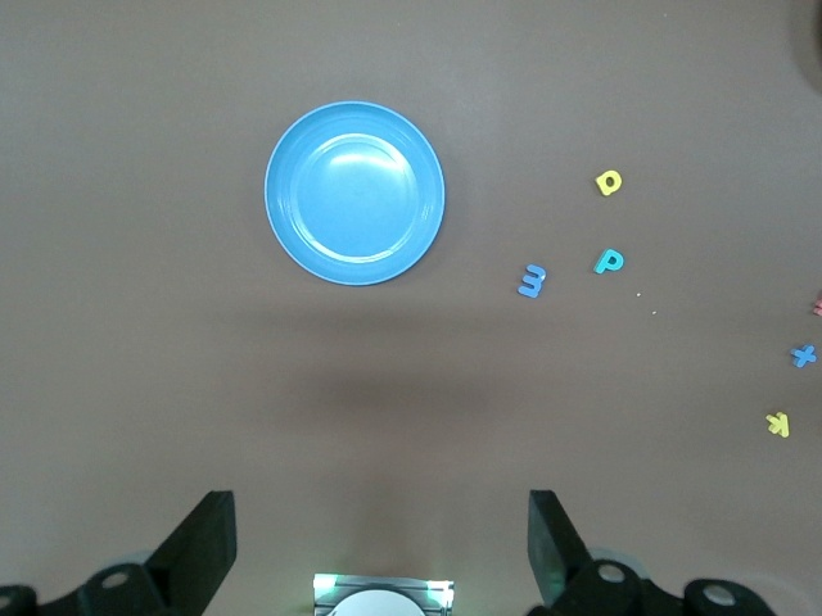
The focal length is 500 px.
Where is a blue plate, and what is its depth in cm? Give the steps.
Pixel: (355, 185)
Endpoints: (354, 102), (354, 284)
Size in the image = 284 - 102 = 182 px
True size ≈ 19.8 cm
Distance from the camera = focal length · true size / size in the image = 500 · 19.8 / 182 = 54.4 cm
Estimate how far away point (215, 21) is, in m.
0.53
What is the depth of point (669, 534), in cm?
67.5
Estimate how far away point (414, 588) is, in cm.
69.2
